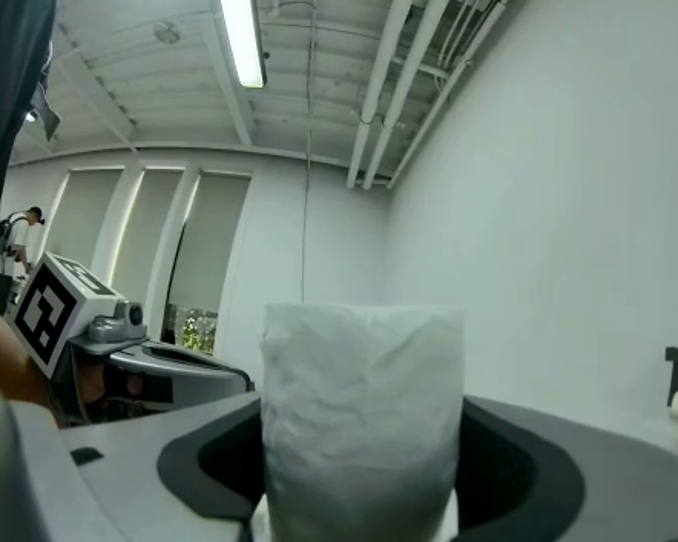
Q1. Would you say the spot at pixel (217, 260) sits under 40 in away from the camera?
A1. No

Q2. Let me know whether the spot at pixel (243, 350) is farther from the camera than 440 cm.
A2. No

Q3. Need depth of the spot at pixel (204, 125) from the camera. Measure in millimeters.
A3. 2156 mm

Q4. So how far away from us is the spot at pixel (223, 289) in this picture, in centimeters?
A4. 212.9 cm

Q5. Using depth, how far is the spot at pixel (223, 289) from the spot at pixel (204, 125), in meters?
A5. 1.794 m

